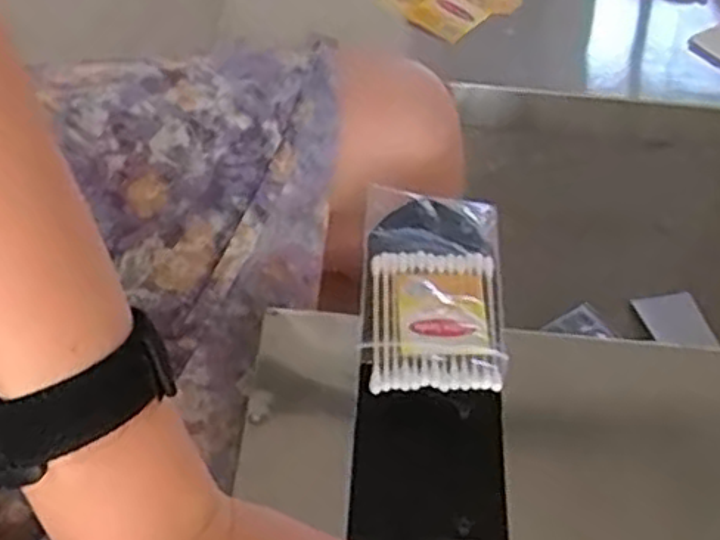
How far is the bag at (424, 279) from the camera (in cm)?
38.5
